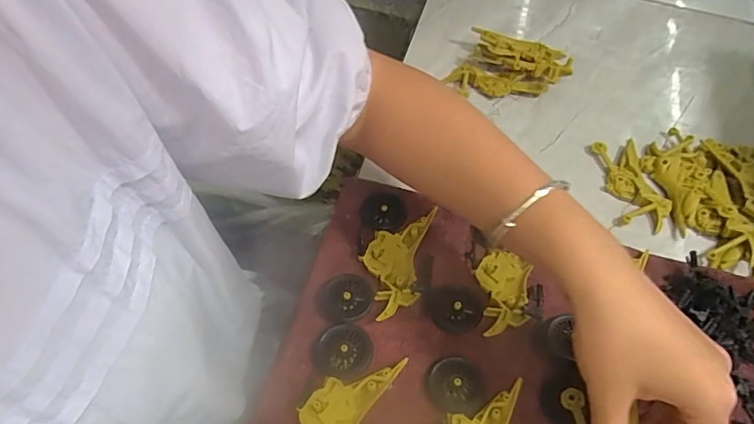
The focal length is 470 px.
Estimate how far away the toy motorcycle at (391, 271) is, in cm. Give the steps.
Edge pixels: (435, 206), (375, 321)
True size ≈ 9.8 cm
Apparent size = √((435 - 375)² + (321 - 206)²) = 130 px
Depth = focal length × true size / apparent size = 470 × 9.8 / 130 = 35.4 cm
